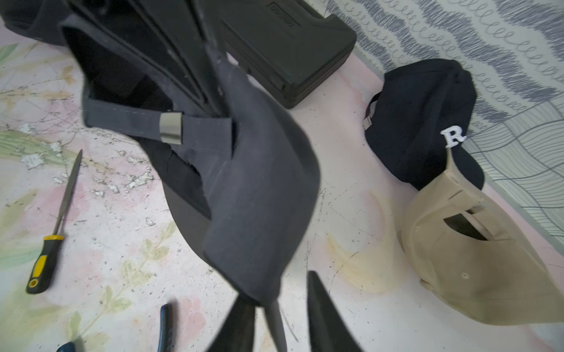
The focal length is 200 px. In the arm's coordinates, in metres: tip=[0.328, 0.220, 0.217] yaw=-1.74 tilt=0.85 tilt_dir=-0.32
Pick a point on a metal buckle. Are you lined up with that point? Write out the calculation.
Metal buckle: at (170, 128)
Going straight down, the gripper lands at: (280, 284)
Gap right in the image ~ -0.059 m
Gap up in the image ~ 0.067 m
Image right, in the arm's axes = (cos(yaw), sin(yaw)) = (cos(-1.74), sin(-1.74)) = (-0.168, -0.986)
Image up, in the arm's axes = (-sin(yaw), cos(yaw)) = (0.986, -0.168)
Move = gap right * image right + gap up * image up = -0.059 * (-0.168, -0.986) + 0.067 * (0.986, -0.168) = (0.076, 0.047) m
Goal = tip + move = (0.328, 0.220) + (0.076, 0.047) = (0.404, 0.267) m
Length of the move = sqrt(0.076**2 + 0.047**2) = 0.089 m
Lined up (within 0.02 m)? 0.089 >= 0.02, so no
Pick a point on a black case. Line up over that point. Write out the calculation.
Black case: at (290, 51)
Going straight down, the gripper lands at: (280, 284)
Gap right in the image ~ 0.036 m
Gap up in the image ~ 0.308 m
Image right, in the arm's axes = (cos(yaw), sin(yaw)) = (cos(-1.74), sin(-1.74)) = (-0.168, -0.986)
Image up, in the arm's axes = (-sin(yaw), cos(yaw)) = (0.986, -0.168)
Move = gap right * image right + gap up * image up = 0.036 * (-0.168, -0.986) + 0.308 * (0.986, -0.168) = (0.298, -0.087) m
Goal = tip + move = (0.328, 0.220) + (0.298, -0.087) = (0.626, 0.133) m
Length of the move = sqrt(0.298**2 + (-0.087)**2) = 0.310 m
Lined up before moving (within 0.02 m)? 0.310 >= 0.02, so no
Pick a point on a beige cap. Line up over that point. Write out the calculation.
Beige cap: at (473, 274)
Going straight down, the gripper lands at: (280, 284)
Gap right in the image ~ 0.317 m
Gap up in the image ~ -0.009 m (measured in the arm's xy plane; from this camera angle, the point appears above the landing spot)
Image right, in the arm's axes = (cos(yaw), sin(yaw)) = (cos(-1.74), sin(-1.74)) = (-0.168, -0.986)
Image up, in the arm's axes = (-sin(yaw), cos(yaw)) = (0.986, -0.168)
Move = gap right * image right + gap up * image up = 0.317 * (-0.168, -0.986) + (-0.009) * (0.986, -0.168) = (-0.062, -0.311) m
Goal = tip + move = (0.328, 0.220) + (-0.062, -0.311) = (0.266, -0.091) m
Length of the move = sqrt((-0.062)**2 + (-0.311)**2) = 0.317 m
Lined up before moving (within 0.02 m)? 0.317 >= 0.02, so no
